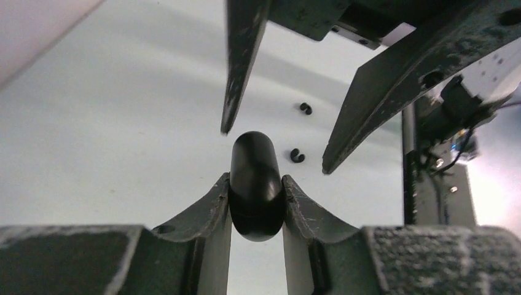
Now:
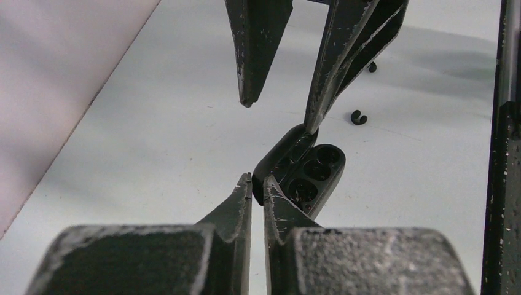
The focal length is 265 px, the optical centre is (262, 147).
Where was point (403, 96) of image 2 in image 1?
hidden
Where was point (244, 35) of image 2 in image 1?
moved
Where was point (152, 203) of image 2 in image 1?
hidden
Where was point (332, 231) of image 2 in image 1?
on the gripper
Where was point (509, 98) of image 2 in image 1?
[412, 147]
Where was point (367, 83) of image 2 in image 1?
[304, 124]
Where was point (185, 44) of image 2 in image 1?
[117, 63]
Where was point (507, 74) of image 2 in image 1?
[409, 128]
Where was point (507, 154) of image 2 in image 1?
[415, 194]
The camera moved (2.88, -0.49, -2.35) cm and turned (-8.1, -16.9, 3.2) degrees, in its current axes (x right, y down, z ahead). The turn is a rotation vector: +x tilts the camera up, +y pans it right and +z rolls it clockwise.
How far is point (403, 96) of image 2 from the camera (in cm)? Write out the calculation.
In image 1: hidden, so can't triangulate
Depth ≈ 46.0 cm
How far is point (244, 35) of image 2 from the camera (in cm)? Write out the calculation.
In image 1: it moved, so can't triangulate
Depth ≈ 14.0 cm
